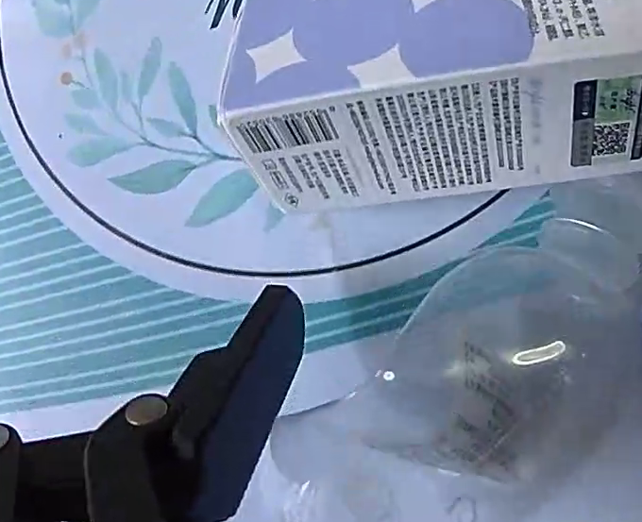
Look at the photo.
[INFO] farther item, the surface at (x=565, y=36) vs the surface at (x=215, y=342): the surface at (x=215, y=342)
[INFO] nearer the camera, the surface at (x=498, y=19) or the surface at (x=88, y=75): the surface at (x=498, y=19)
[INFO] estimated depth of the surface at (x=6, y=294): 6.0 inches
[INFO] the surface at (x=123, y=249) camera range: 5.8 inches
[INFO] distance from camera to the surface at (x=148, y=247): 5.8 inches
